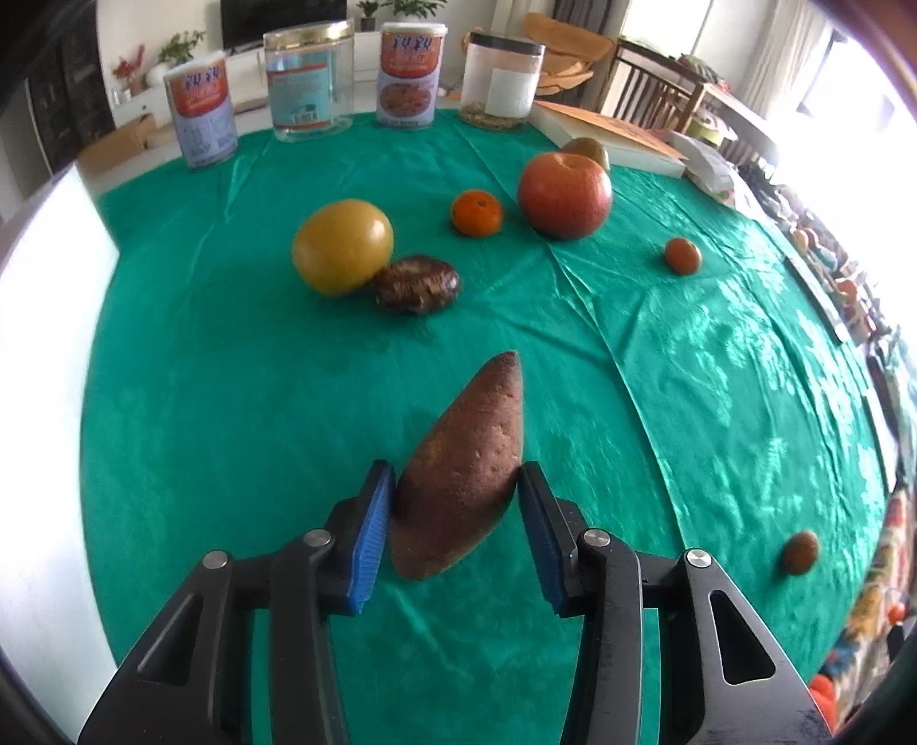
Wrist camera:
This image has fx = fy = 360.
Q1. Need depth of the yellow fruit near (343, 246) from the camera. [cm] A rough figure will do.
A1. Its depth is about 15 centimeters.

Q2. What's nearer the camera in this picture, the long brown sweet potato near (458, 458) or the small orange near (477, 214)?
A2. The long brown sweet potato, it seems.

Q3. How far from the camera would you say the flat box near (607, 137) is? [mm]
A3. Maybe 317 millimeters.

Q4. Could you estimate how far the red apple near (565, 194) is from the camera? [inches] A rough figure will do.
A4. Estimated at 8 inches.

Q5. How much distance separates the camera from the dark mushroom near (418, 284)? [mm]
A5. The depth is 161 millimeters.

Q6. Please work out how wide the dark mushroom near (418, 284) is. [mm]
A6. 42 millimeters, roughly.

